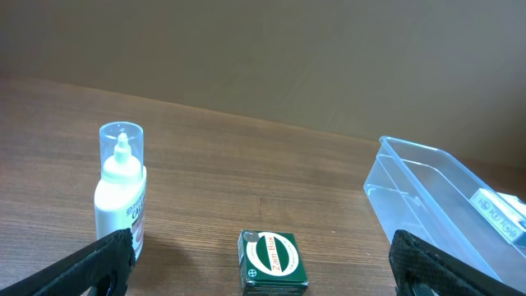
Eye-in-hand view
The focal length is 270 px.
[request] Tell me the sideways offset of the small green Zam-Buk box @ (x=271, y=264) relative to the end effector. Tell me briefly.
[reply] Around 8 mm to the right.
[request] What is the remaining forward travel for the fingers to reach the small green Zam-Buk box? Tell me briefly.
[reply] I'd say 112 mm.
